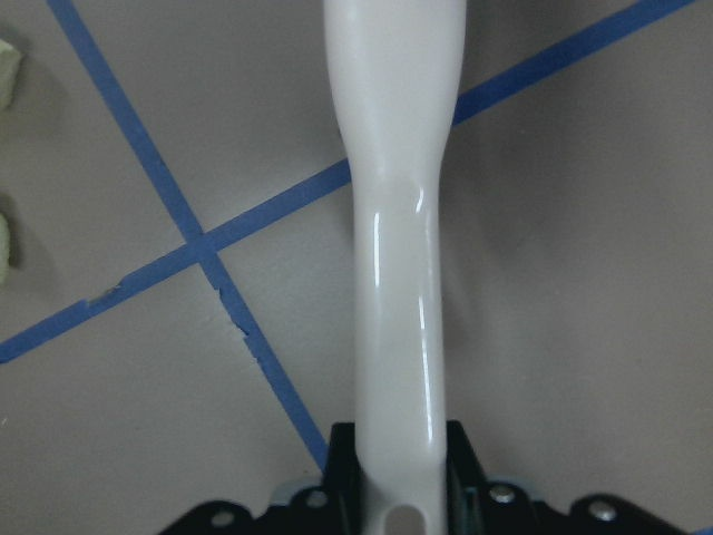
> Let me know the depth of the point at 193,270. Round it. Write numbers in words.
twenty-four centimetres
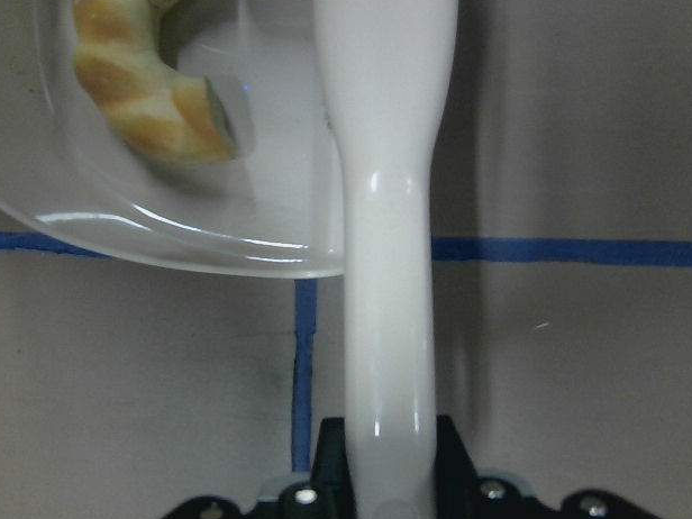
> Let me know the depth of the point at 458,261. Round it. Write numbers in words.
twenty-two centimetres
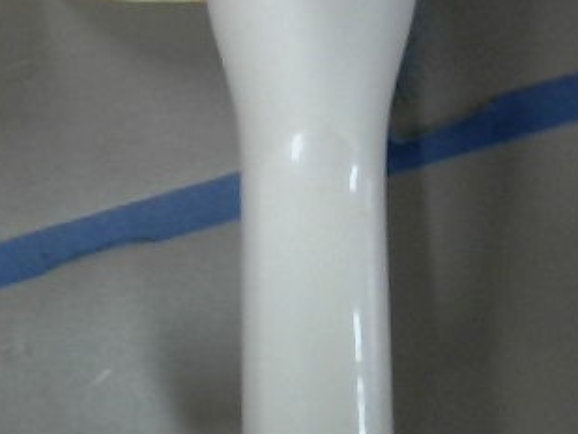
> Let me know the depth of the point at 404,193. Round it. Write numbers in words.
nineteen centimetres
